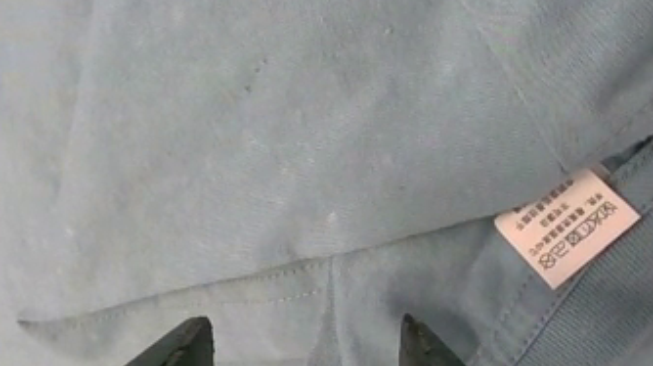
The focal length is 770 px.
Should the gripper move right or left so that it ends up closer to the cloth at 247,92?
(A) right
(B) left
B
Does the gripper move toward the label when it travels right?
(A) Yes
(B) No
A
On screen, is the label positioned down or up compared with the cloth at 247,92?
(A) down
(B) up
A
